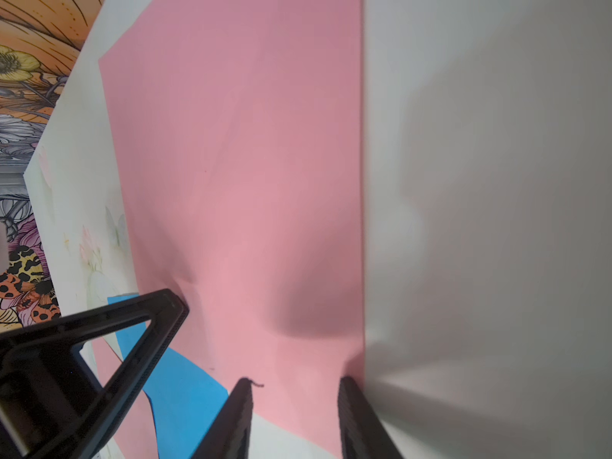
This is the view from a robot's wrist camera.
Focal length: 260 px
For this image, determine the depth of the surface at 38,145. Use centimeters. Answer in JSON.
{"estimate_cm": 32.4}

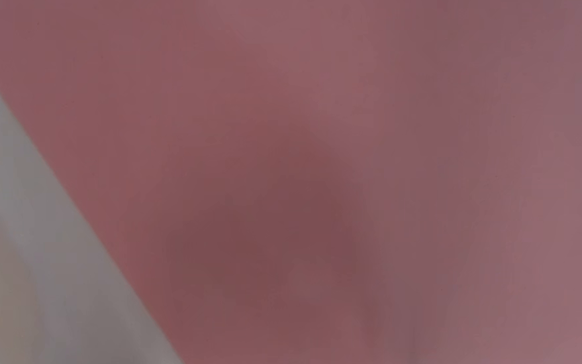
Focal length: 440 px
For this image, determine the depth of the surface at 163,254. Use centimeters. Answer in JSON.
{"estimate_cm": 8.5}

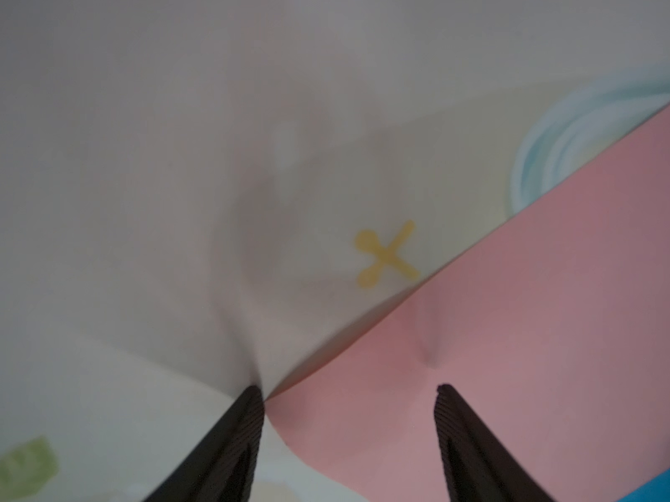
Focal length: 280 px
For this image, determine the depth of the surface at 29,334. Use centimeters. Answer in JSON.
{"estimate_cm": 8.2}

